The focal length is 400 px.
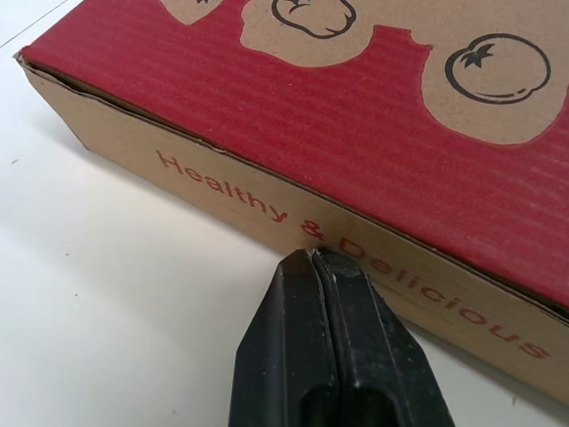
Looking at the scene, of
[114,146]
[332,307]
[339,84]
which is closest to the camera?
[332,307]

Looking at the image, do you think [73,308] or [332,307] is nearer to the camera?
[332,307]

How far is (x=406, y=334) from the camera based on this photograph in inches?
2.59

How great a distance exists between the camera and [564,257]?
0.229ft

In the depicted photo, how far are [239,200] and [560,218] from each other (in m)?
0.069

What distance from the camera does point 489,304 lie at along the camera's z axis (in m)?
0.077

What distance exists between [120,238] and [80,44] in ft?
0.176

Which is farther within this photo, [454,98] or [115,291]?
[115,291]

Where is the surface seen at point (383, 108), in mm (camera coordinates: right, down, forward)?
(22, -23, 87)

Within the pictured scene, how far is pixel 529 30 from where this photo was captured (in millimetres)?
94

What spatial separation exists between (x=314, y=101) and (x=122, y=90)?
0.148 ft

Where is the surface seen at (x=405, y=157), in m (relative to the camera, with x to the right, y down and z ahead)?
(0.024, -0.011, 0.081)

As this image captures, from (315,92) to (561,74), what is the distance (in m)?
0.055

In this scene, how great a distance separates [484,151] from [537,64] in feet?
0.094

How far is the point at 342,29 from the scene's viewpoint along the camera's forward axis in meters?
0.098

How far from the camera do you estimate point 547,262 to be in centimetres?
6.9

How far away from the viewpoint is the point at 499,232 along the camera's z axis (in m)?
0.072

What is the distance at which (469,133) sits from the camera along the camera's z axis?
0.272 feet

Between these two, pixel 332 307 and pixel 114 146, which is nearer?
pixel 332 307

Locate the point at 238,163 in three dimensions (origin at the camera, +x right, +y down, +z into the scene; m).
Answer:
(-0.010, -0.011, 0.085)

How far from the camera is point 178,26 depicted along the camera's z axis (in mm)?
101

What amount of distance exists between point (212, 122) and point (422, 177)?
46 mm

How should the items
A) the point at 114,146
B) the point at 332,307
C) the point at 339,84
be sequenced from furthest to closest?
the point at 114,146 → the point at 339,84 → the point at 332,307
